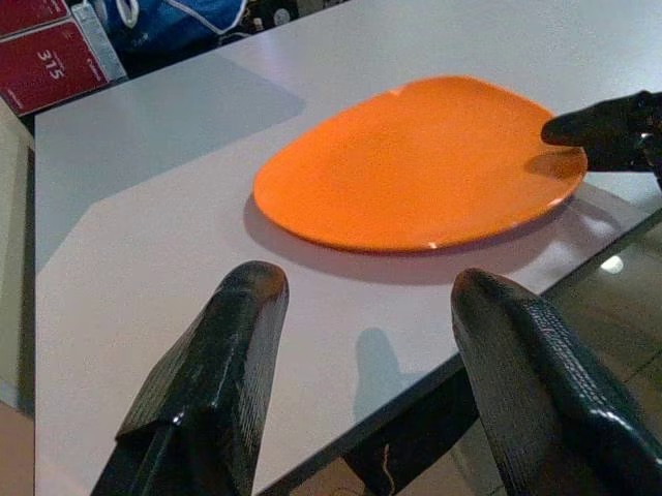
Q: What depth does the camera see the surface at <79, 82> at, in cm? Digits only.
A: 70.4
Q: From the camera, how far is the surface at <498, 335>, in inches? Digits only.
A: 3.0
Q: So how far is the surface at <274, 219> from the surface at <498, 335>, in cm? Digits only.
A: 24.3
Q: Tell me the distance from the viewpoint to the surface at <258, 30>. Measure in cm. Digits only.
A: 87.6
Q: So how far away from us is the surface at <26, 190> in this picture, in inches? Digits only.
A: 21.3
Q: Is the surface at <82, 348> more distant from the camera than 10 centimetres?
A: Yep
